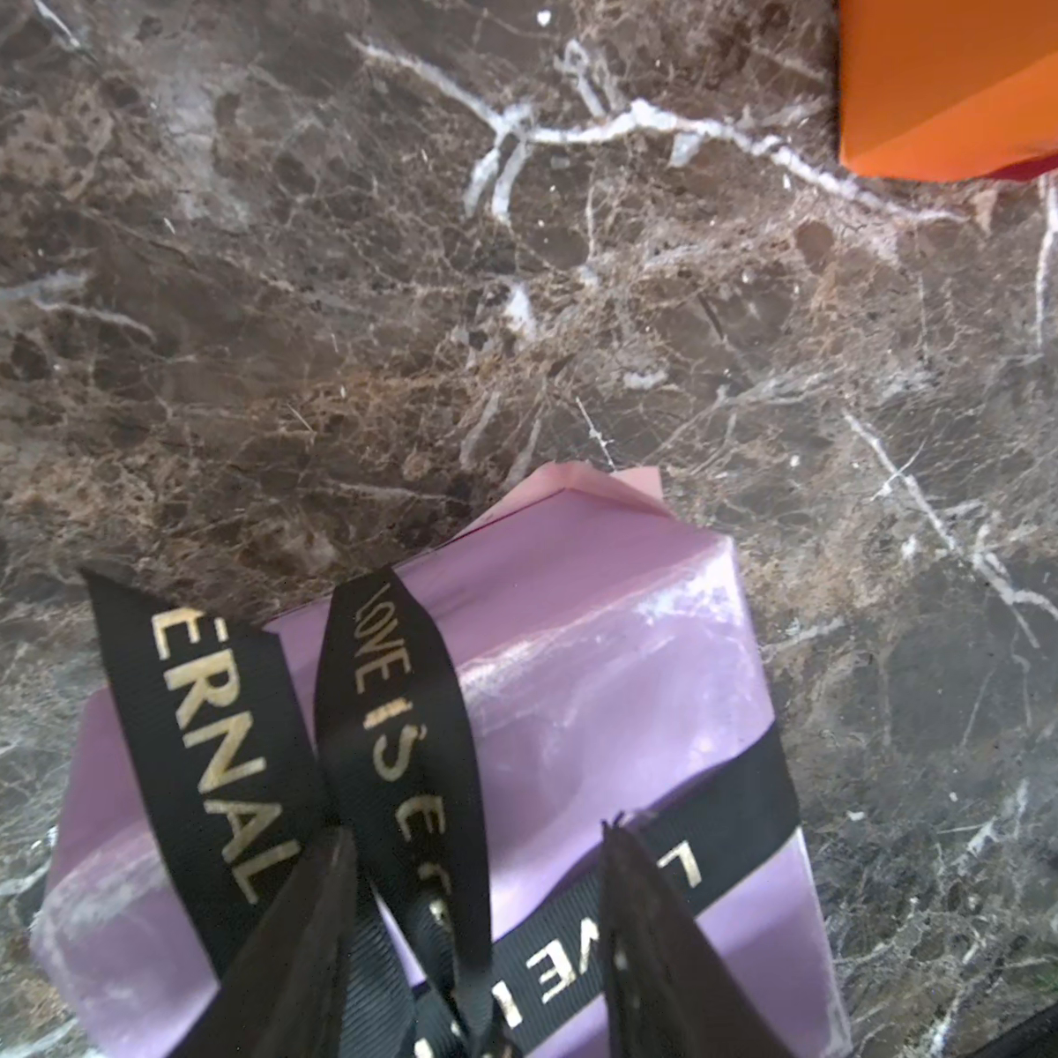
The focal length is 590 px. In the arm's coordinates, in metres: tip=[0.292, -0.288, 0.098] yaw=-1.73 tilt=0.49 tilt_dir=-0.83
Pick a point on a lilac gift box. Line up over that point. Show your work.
Lilac gift box: pixel (596, 643)
Where the gripper would land: (474, 863)
Gap right in the picture ~ 0.025 m
Gap up in the picture ~ 0.030 m
Picture right, in the arm's axes = (cos(yaw), sin(yaw)) = (cos(-1.73), sin(-1.73)) = (-0.159, -0.987)
Picture up, in the arm's axes = (-sin(yaw), cos(yaw)) = (0.987, -0.159)
Move = gap right * picture right + gap up * picture up = 0.025 * (-0.159, -0.987) + 0.030 * (0.987, -0.159) = (0.026, -0.029) m
New position = tip + move = (0.292, -0.288) + (0.026, -0.029) = (0.318, -0.317) m
Distance to move = sqrt(0.026**2 + (-0.029)**2) = 0.039 m
Lined up before moving (within 0.02 m)? 0.039 >= 0.02, so no
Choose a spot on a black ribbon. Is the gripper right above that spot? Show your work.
Black ribbon: pixel (395, 696)
Where the gripper would land: (474, 863)
Gap right in the picture ~ -0.012 m
Gap up in the picture ~ 0.024 m
Picture right, in the arm's axes = (cos(yaw), sin(yaw)) = (cos(-1.73), sin(-1.73)) = (-0.159, -0.987)
Picture up, in the arm's axes = (-sin(yaw), cos(yaw)) = (0.987, -0.159)
Move = gap right * picture right + gap up * picture up = -0.012 * (-0.159, -0.987) + 0.024 * (0.987, -0.159) = (0.026, 0.008) m
New position = tip + move = (0.292, -0.288) + (0.026, 0.008) = (0.318, -0.280) m
Distance to move = sqrt(0.026**2 + 0.008**2) = 0.027 m
Lined up (within 0.02 m)? 0.027 >= 0.02, so no
